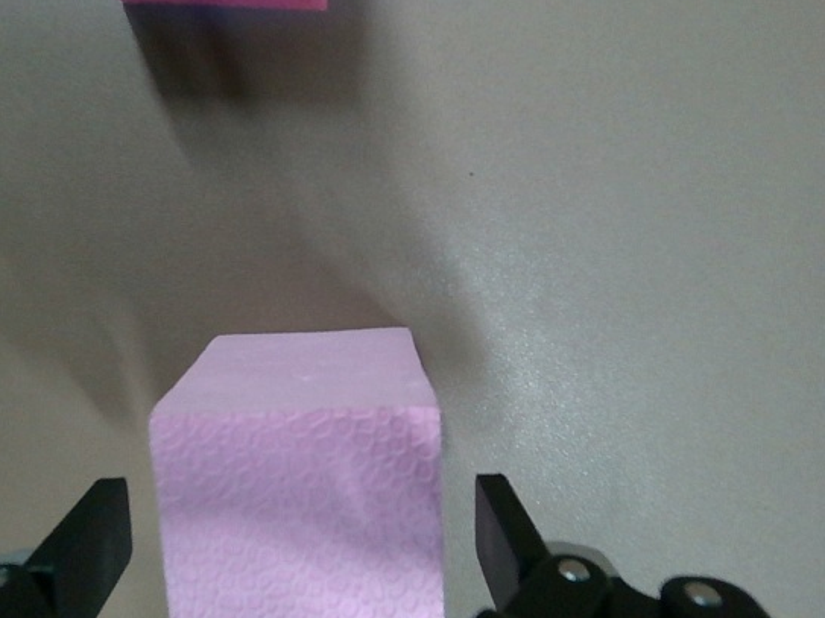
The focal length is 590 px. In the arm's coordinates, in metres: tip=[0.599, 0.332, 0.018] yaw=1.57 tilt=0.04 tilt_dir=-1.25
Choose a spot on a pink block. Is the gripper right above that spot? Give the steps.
Pink block: at (297, 441)
Where the gripper would land: (303, 483)
Gap right in the picture ≈ 0.003 m
Gap up in the picture ≈ 0.030 m
Picture right, in the arm's axes = (cos(yaw), sin(yaw)) = (cos(1.57), sin(1.57)) = (0.001, 1.000)
Picture up, in the arm's axes = (-sin(yaw), cos(yaw)) = (-1.000, 0.001)
Move = gap right × picture right + gap up × picture up = 0.003 × (0.001, 1.000) + 0.030 × (-1.000, 0.001) = (-0.030, 0.003) m
Goal = tip + move = (0.599, 0.332) + (-0.030, 0.003) = (0.569, 0.335) m
Length of the move = √((-0.030)² + 0.003²) = 0.030 m
Lined up (within 0.02 m)? 0.030 ≥ 0.02, so no
